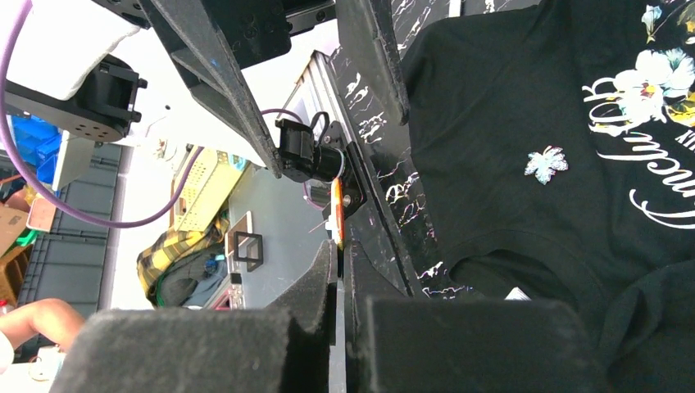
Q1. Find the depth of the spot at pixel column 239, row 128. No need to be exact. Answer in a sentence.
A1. From the lens, the spot at pixel column 239, row 128 is about 0.17 meters away.

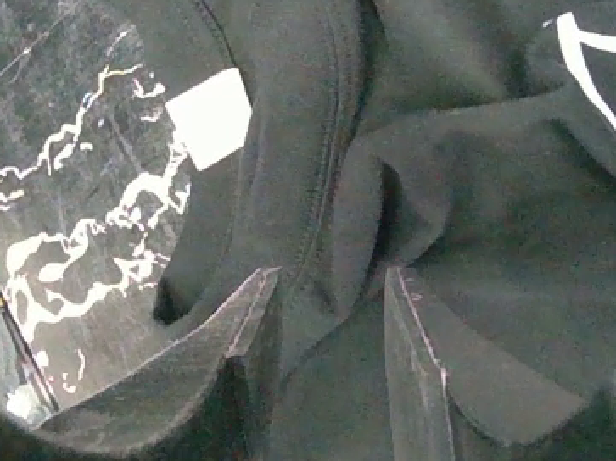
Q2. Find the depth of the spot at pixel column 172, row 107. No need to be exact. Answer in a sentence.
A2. From the lens, the spot at pixel column 172, row 107 is about 0.27 meters away.

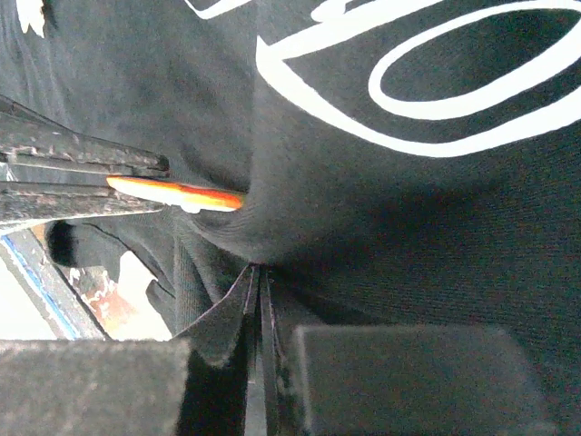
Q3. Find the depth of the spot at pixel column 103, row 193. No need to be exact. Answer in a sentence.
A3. From the lens, the spot at pixel column 103, row 193 is about 0.09 meters away.

